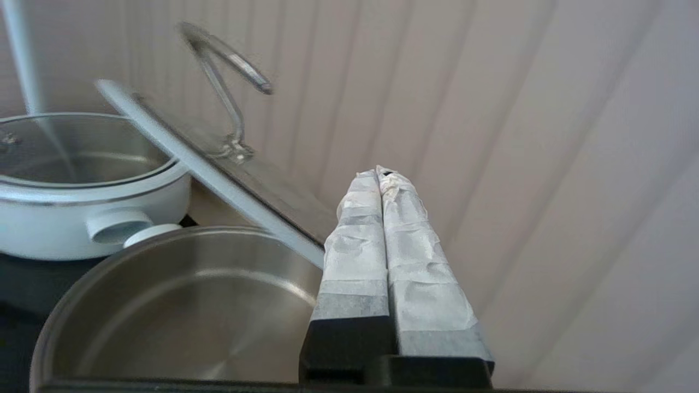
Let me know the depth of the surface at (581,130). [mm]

It's roughly 335 millimetres from the lens.

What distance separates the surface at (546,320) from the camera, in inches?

15.6 inches.

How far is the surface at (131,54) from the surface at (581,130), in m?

My estimate is 1.010 metres.

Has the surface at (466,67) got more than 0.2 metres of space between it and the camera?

Yes

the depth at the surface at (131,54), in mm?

895 millimetres.

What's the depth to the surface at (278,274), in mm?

I'd say 519 millimetres.

